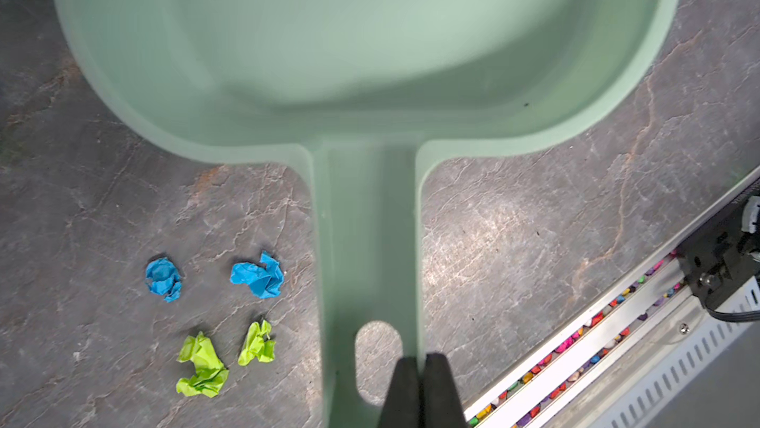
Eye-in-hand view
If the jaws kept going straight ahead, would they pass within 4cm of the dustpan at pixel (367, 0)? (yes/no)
no
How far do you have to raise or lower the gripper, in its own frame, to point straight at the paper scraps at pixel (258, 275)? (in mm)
down by 81mm
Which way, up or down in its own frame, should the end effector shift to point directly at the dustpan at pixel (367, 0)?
up
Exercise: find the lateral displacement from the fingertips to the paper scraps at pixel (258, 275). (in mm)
left by 105mm
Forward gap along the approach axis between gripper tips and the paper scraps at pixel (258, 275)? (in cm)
13.2cm
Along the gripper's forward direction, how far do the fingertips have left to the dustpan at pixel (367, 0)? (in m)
0.054m
